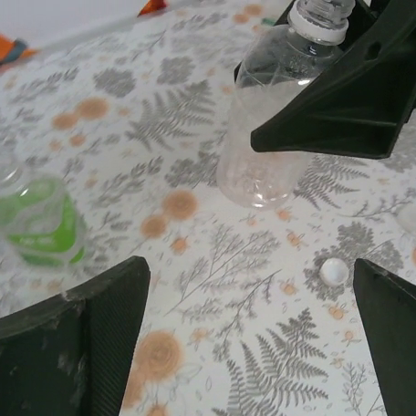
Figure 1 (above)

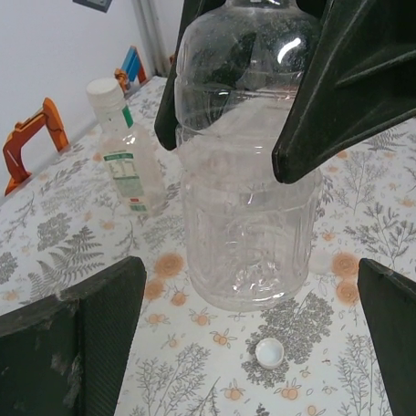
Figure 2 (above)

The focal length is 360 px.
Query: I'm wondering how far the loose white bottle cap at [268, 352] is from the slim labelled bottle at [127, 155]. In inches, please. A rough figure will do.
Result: 12 in.
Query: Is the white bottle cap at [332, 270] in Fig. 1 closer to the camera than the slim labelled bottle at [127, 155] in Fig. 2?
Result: Yep.
